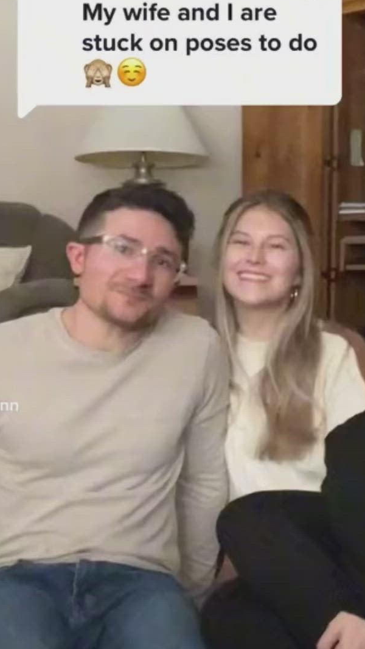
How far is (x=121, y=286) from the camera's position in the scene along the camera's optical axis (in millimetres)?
1071

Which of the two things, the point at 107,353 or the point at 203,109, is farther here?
the point at 203,109

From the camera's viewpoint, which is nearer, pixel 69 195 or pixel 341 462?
pixel 341 462

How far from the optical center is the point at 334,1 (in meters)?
1.13

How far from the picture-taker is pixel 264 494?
114 centimetres

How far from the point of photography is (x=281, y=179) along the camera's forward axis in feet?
8.84

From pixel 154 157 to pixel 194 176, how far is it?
29cm

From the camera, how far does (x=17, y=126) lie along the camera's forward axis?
2.96 m

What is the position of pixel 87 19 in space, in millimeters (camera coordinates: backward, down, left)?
(-1118, -345, 108)

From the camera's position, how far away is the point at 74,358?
108 centimetres

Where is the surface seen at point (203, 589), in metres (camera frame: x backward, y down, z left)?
(-1.22, 0.33, -0.03)

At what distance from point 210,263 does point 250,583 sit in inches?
18.1

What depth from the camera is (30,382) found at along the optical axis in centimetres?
107

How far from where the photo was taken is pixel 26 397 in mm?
1062

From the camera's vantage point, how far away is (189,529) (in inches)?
47.0

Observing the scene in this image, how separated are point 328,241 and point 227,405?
5.01ft

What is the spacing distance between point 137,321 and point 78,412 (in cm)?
12

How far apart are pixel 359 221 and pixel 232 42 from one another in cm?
160

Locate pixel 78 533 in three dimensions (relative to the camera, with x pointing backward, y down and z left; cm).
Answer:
(-107, 23, 11)

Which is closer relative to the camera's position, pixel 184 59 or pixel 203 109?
pixel 184 59

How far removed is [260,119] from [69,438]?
1.83 metres
